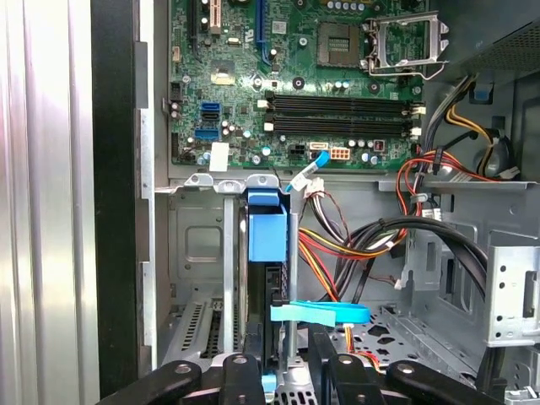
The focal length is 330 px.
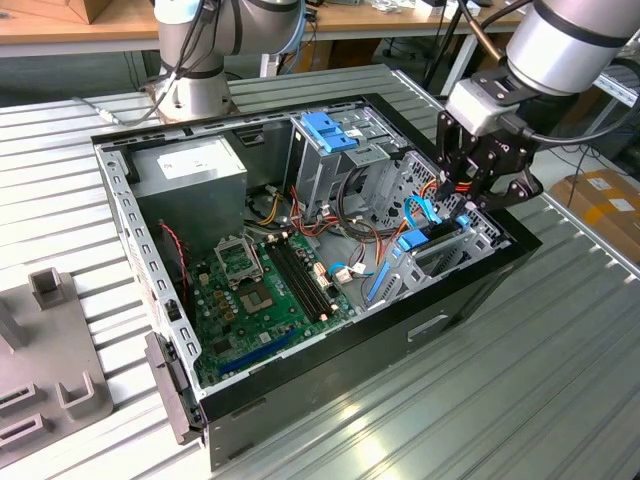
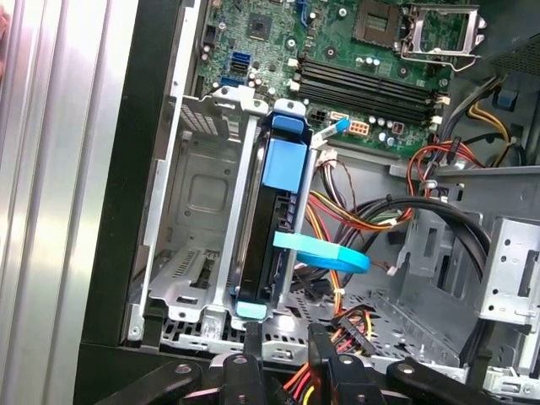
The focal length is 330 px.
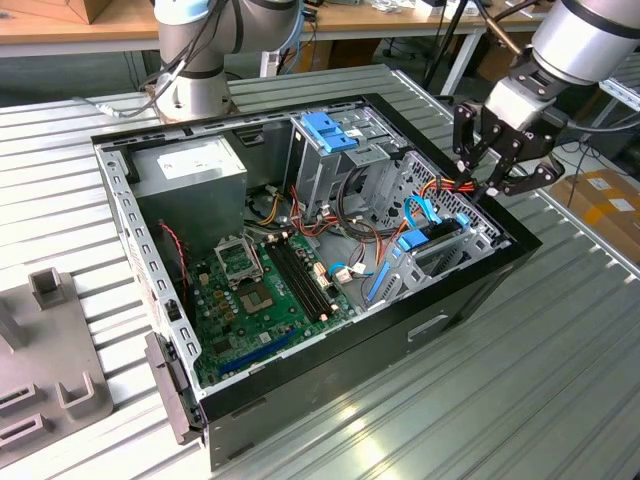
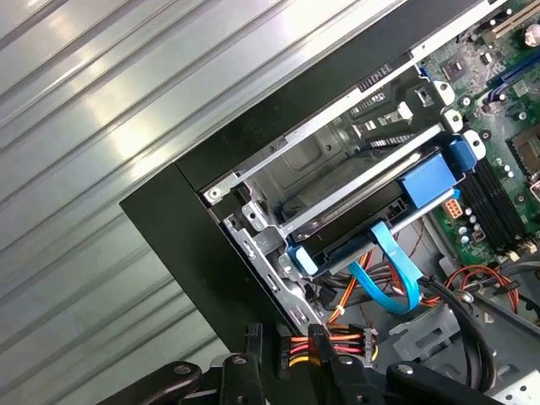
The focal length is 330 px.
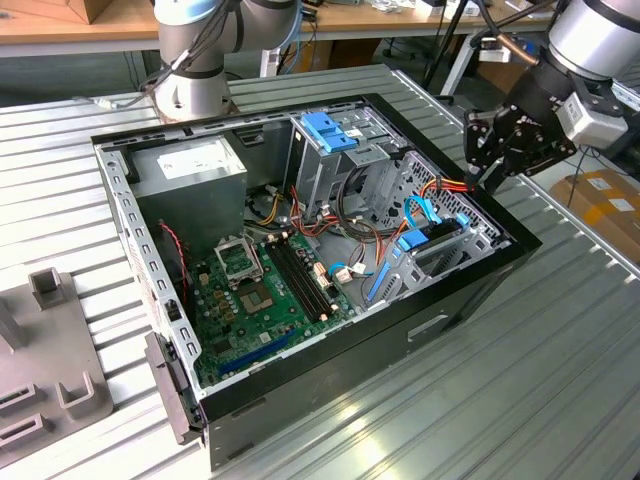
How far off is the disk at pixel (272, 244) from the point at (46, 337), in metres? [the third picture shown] About 0.290 meters.
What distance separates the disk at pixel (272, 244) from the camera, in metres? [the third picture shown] About 0.190 meters.
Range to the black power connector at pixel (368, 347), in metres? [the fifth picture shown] About 0.177 meters.
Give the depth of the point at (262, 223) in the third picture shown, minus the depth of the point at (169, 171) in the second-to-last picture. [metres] 0.025 meters.
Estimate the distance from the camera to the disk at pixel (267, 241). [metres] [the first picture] About 0.184 meters.
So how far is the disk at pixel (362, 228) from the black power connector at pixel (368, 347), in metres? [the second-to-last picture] About 0.064 meters.
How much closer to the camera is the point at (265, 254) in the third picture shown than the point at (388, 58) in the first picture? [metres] 0.130 meters.
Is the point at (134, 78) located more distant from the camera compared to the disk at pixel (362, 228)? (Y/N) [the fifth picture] Y.
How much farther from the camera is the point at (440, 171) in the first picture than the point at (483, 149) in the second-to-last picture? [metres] 0.126 meters.
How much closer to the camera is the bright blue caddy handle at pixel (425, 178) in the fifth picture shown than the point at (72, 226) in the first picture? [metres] 0.140 meters.
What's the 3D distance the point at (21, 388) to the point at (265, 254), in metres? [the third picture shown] About 0.328 meters.
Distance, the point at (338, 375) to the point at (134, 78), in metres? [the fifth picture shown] About 0.324 meters.
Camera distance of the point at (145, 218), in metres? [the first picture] About 0.168 meters.
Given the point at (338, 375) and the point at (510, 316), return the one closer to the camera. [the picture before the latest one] The point at (338, 375).
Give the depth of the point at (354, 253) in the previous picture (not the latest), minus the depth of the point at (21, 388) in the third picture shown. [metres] -0.137 meters.
